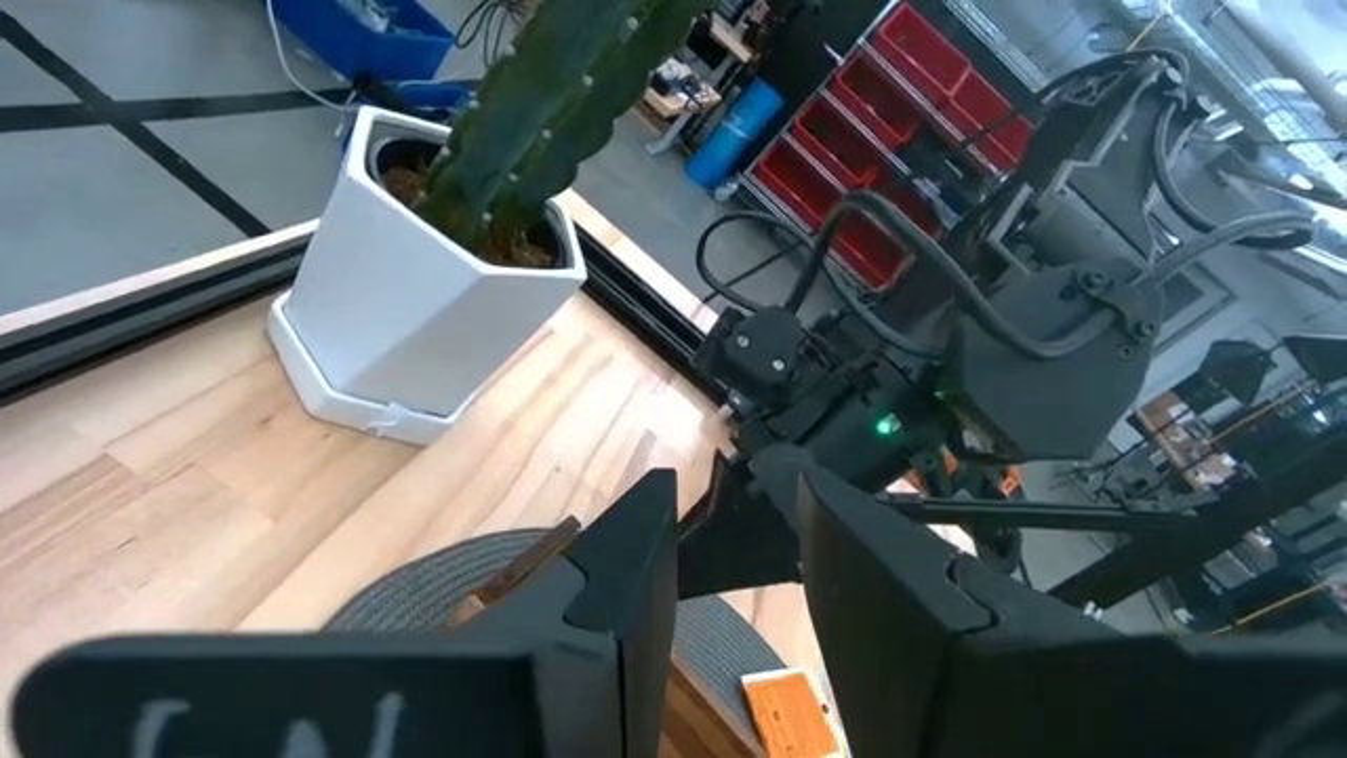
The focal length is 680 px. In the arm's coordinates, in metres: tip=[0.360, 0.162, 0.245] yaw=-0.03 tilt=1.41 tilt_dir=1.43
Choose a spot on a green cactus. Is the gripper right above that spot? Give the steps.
Green cactus: pixel (569, 81)
Spot straight below the gripper: below the picture
Offset right in the picture ~ -0.068 m
Offset up in the picture ~ 0.244 m
Picture right, in the arm's axes = (cos(yaw), sin(yaw)) = (cos(-0.03), sin(-0.03)) = (1.000, -0.030)
Picture up, in the arm's axes = (-sin(yaw), cos(yaw)) = (0.030, 1.000)
Move = offset right * picture right + offset up * picture up = -0.068 * (1.000, -0.030) + 0.244 * (0.030, 1.000) = (-0.061, 0.246) m
Target = tip + move = (0.360, 0.162) + (-0.061, 0.246) = (0.299, 0.408) m
Length of the move = sqrt((-0.061)**2 + 0.246**2) = 0.253 m
Lined up (within 0.02 m)? 0.253 >= 0.02, so no
